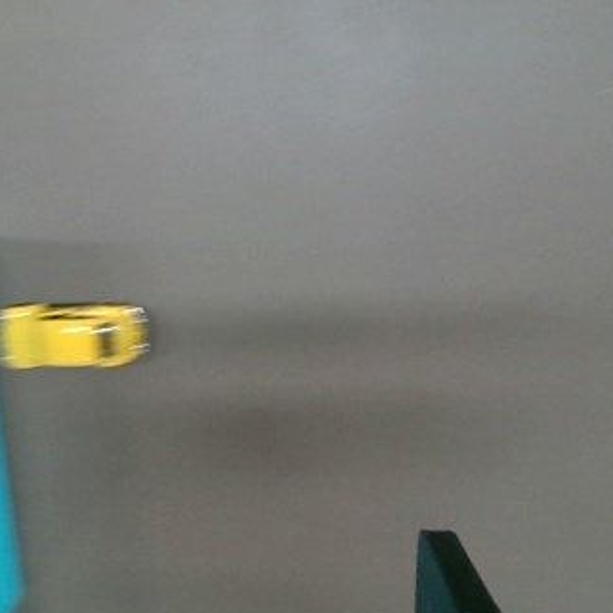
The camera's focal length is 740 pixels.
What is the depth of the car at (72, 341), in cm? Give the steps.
Physical span ≈ 4.6 cm
Endpoints: (72, 304), (72, 365)
Apparent span = 365 - 304 = 61 px
Depth = focal length · physical span / apparent span = 740 · 4.6 / 61 = 55.8 cm
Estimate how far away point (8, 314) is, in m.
0.545
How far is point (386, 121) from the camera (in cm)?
51.8
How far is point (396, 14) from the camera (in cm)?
50.7
